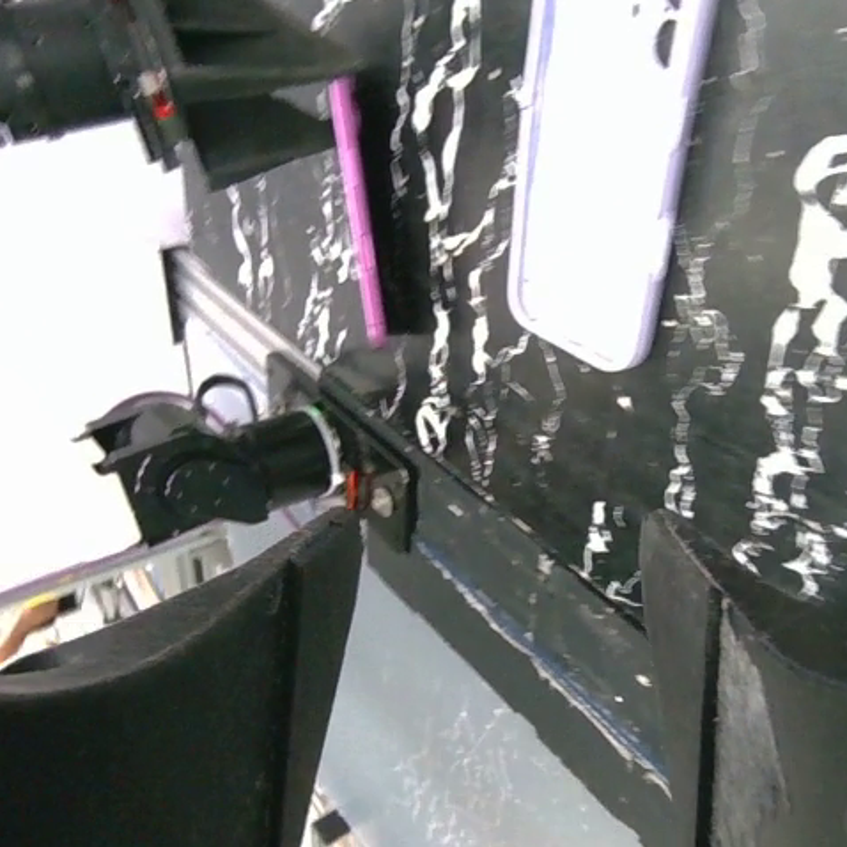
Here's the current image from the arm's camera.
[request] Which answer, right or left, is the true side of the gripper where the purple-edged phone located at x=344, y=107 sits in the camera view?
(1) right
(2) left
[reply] (2) left
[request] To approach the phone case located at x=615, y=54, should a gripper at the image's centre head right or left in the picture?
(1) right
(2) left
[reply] (1) right
